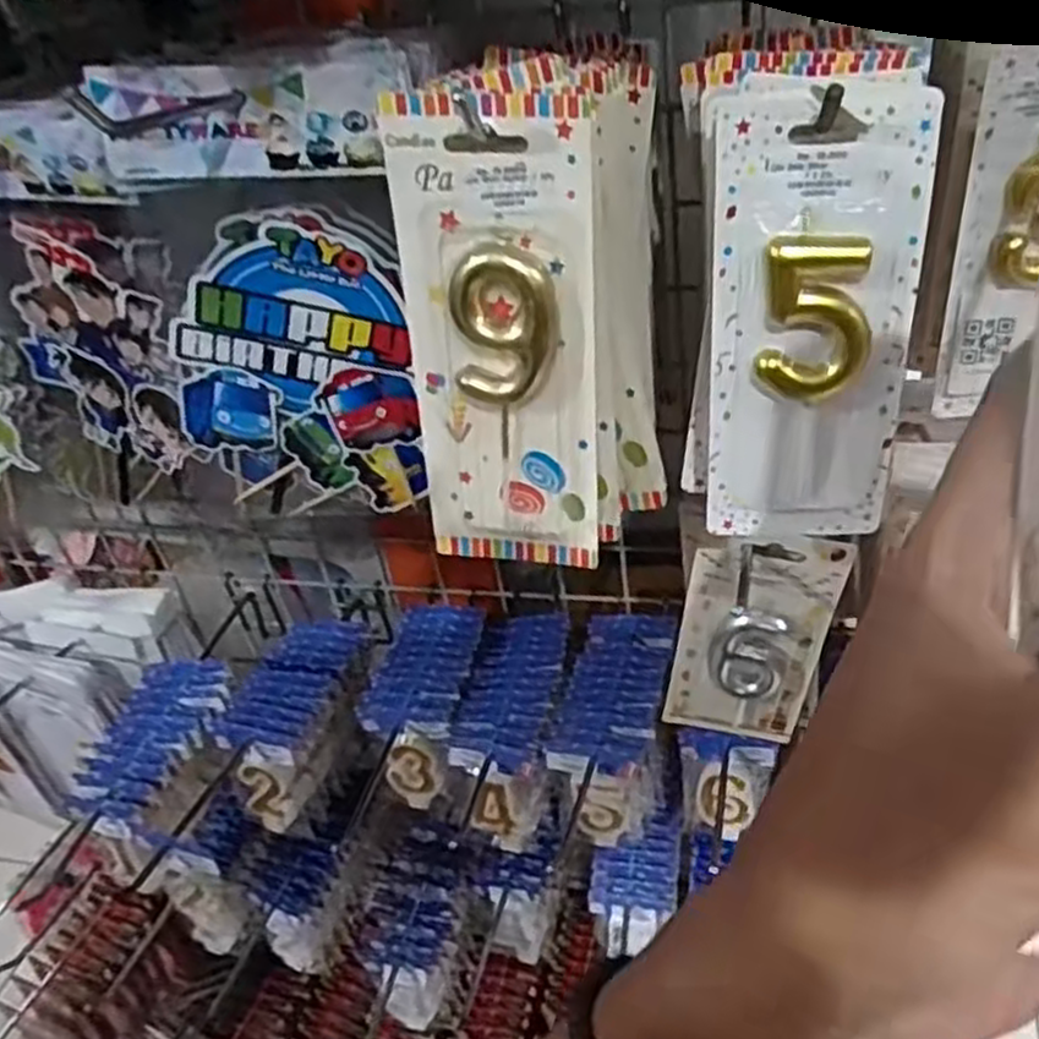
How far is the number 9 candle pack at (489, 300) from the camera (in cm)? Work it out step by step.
Endpoints: (486, 92), (492, 558)
True size ≈ 17.4 cm
Apparent size = √((492 − 486)² + (558 − 92)²) = 466 px
Focal length ≈ 910 px
Depth = focal length × true size / apparent size = 910 × 17.4 / 466 = 34.0 cm
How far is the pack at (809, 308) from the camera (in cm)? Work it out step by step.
Endpoints: (830, 82), (821, 535)
True size ≈ 15.8 cm
Apparent size = √((830 − 821)² + (535 − 82)²) = 453 px
Depth = focal length × true size / apparent size = 910 × 15.8 / 453 = 31.7 cm
